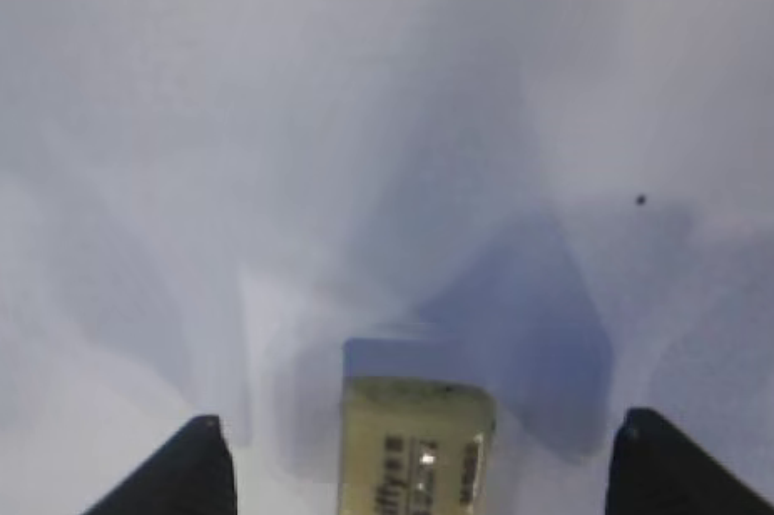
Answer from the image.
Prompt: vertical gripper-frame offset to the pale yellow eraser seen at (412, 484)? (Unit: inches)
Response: 0.2 inches down.

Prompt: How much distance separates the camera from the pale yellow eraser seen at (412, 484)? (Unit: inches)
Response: 4.7 inches.

